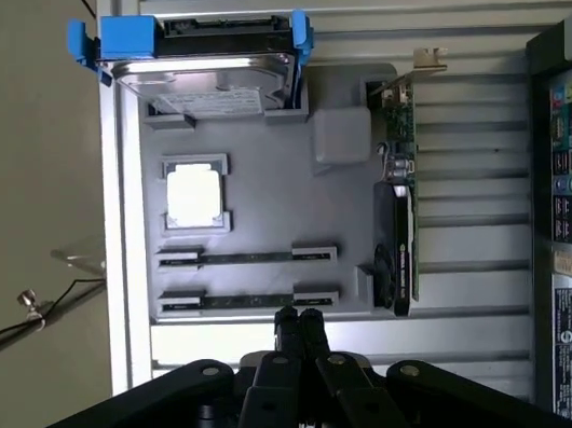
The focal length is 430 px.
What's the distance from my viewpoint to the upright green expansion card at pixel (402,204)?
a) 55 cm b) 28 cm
b) 28 cm

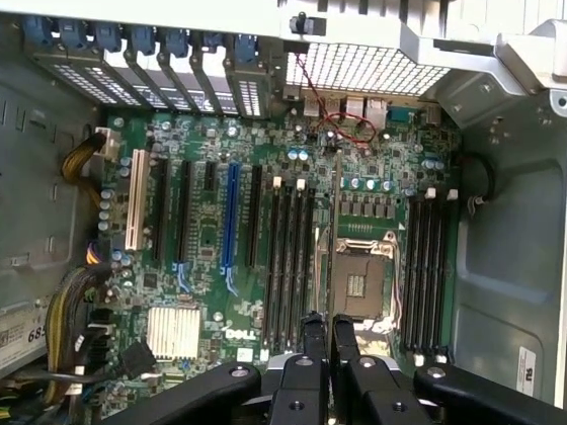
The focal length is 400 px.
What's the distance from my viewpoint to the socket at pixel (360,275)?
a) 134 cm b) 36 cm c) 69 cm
b) 36 cm

